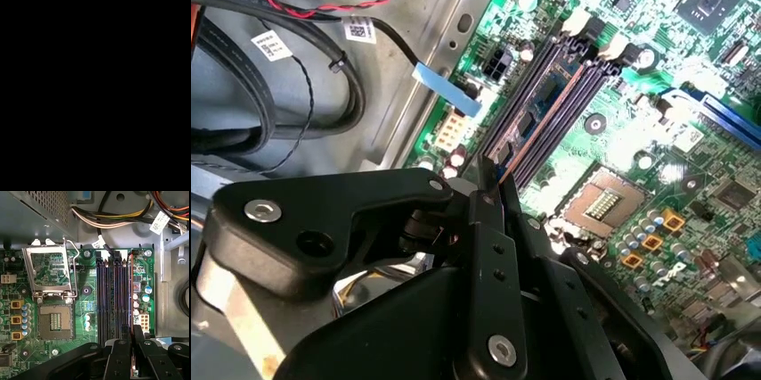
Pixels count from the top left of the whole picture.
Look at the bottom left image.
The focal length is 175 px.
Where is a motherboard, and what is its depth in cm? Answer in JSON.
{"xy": [4, 300], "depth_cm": 20.8}
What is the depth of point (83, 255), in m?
0.207
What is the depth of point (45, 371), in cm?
8.0
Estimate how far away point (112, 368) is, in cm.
8.4
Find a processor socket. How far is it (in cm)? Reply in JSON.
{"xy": [55, 321], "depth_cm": 20.7}
